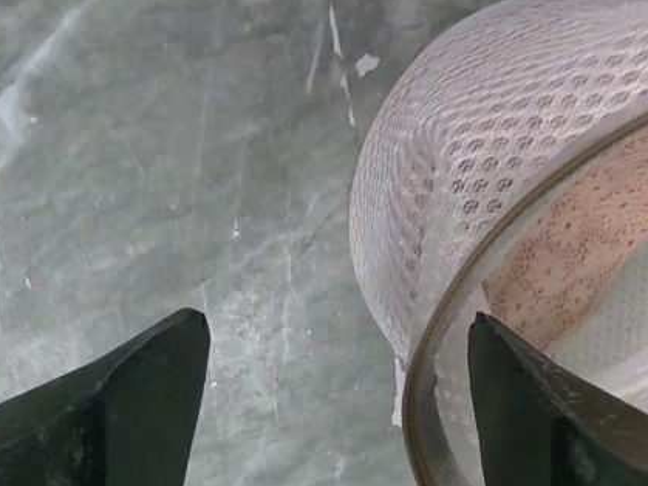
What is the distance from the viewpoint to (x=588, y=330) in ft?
0.86

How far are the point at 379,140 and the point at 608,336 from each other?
12.6 cm

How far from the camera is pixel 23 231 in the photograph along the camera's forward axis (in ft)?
0.78

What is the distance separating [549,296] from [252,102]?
0.12 meters

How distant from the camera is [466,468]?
0.15m

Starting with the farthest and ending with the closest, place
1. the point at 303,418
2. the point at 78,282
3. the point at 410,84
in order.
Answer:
the point at 303,418 → the point at 78,282 → the point at 410,84

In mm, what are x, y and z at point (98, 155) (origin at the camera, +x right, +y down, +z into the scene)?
(-77, -30, 234)

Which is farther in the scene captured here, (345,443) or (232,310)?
(345,443)

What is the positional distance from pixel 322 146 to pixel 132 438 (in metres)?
0.15

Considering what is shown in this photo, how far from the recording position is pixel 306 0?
22.8 cm

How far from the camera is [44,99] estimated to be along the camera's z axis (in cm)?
22.7

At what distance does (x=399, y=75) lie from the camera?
237 millimetres

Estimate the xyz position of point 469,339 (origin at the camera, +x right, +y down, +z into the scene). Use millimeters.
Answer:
(33, 22, 149)

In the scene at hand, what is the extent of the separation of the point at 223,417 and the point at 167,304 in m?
0.05

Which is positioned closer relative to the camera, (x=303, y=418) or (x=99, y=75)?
(x=99, y=75)

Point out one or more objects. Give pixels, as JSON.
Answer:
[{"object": "bra", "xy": [607, 226]}]

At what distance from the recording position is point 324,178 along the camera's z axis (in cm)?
24.5

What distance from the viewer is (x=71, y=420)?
87 mm
